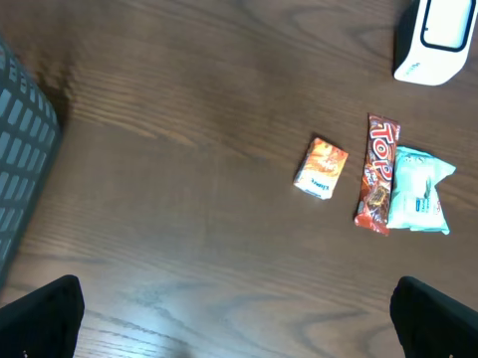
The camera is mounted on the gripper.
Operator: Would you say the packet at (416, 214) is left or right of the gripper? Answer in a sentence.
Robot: Horizontally, the packet at (416, 214) is offset from the gripper to the right.
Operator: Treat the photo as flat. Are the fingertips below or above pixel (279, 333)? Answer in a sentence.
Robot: The fingertips appear above pixel (279, 333) in the photo.
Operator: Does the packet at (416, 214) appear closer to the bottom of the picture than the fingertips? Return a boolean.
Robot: False.
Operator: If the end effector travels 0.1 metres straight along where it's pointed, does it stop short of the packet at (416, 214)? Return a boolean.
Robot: true
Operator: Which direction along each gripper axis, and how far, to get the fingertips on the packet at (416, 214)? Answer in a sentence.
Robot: Using the gripper's own axes, the move from the fingertips to the packet at (416, 214) is 0.253 metres to the right, 0.170 metres down and 0.312 metres forward.
